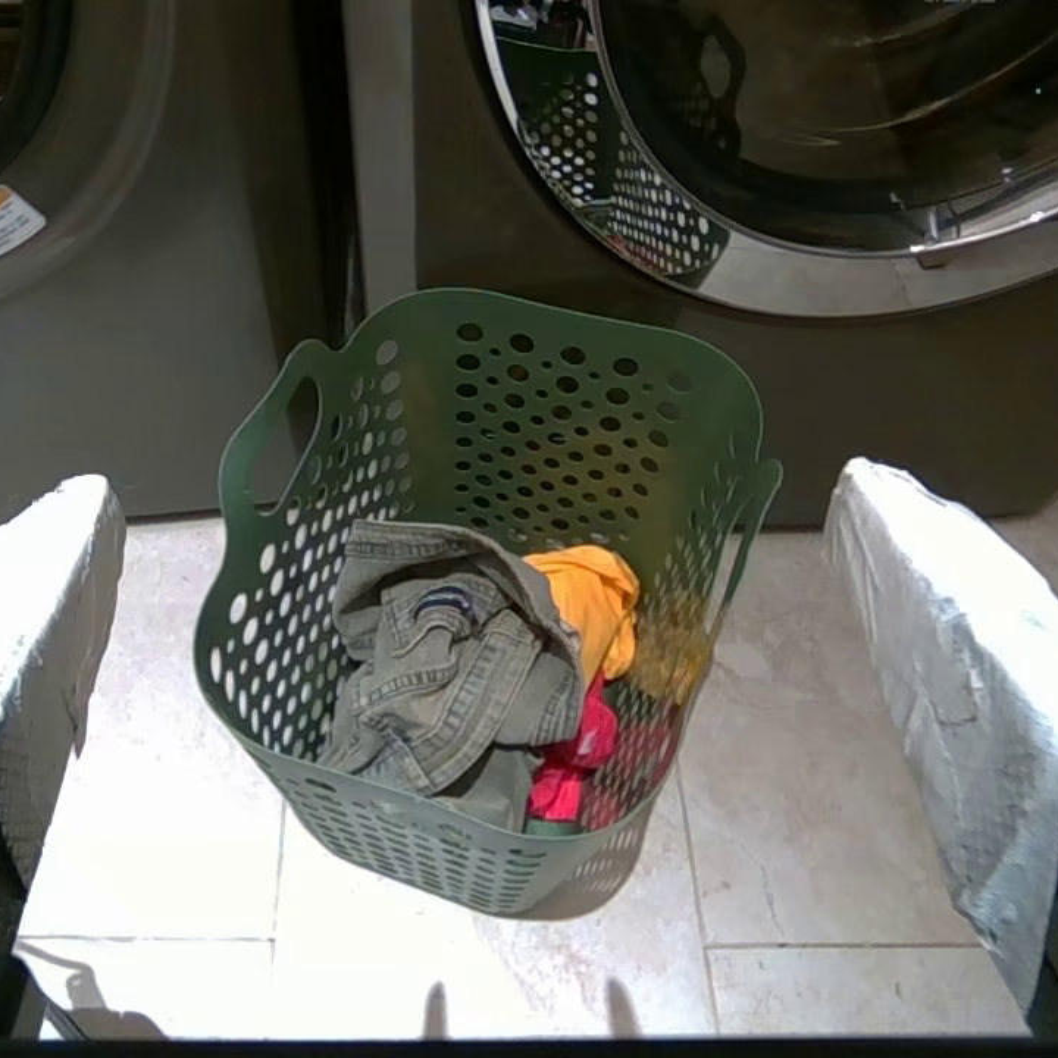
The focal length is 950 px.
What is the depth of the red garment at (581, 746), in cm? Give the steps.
True size ≈ 11.0 cm
Edge pixels: (542, 819), (606, 703)
Size in the image = sqrt((606 - 542)^2 + (819 - 703)^2) = 132 px
Distance from the camera = focal length * true size / size in the image = 950 * 11.0 / 132 = 79.2 cm
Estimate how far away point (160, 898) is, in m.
0.766
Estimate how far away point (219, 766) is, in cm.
82.7
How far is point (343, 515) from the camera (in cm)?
72.9
